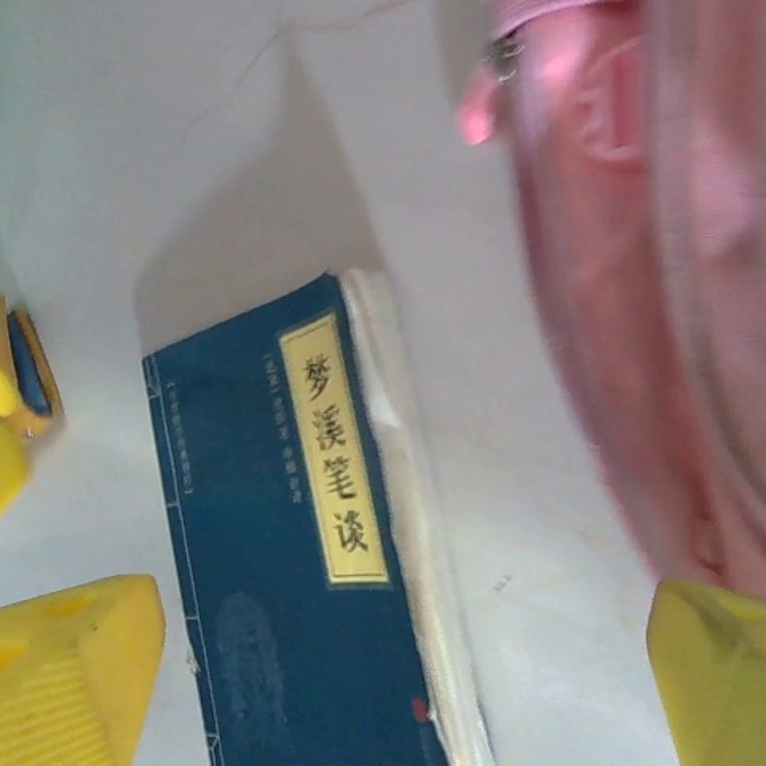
**Question:** From the wrist camera, does the book at column 281, row 543 show up left or right of the gripper?
**Answer:** left

**Question:** Left of the end effector or right of it, where's the bag at column 722, row 289?
**Answer:** right

**Question:** What's the approach-axis offset to the book at column 281, row 543 from the fingertips?
**Answer:** 11.5 centimeters

**Question:** State the up/down offset of the bag at column 722, row 289 from the gripper's pointing line in the end effector's frame.
**Answer:** 2.9 centimeters up

**Question:** depth from camera for the bag at column 722, row 289
**Answer:** 13.7 centimeters

